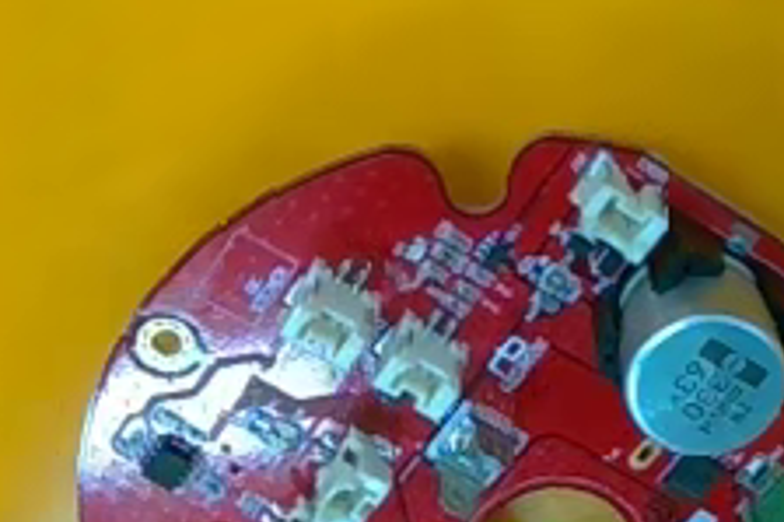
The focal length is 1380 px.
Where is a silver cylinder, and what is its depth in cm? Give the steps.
Location: (698, 366)
Edge pixels: (694, 279), (715, 453)
Size in the image = sqrt((715 - 694)^2 + (453 - 279)^2) = 175 px
Real size: about 1.7 cm
Distance from the camera = focal length * real size / size in the image = 1380 * 1.7 / 175 = 13.4 cm
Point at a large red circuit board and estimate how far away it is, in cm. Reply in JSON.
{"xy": [201, 415], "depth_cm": 15.3}
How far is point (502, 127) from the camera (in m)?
0.151
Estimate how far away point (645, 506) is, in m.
0.156
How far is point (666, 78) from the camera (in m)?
0.147
